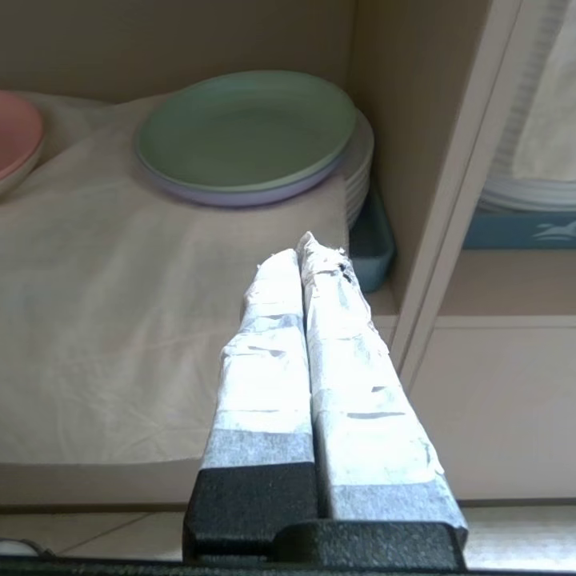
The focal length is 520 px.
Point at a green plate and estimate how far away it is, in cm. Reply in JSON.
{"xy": [243, 134], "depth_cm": 47.1}
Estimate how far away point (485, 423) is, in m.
0.548
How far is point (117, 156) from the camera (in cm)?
46.0
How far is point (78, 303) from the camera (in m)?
0.404
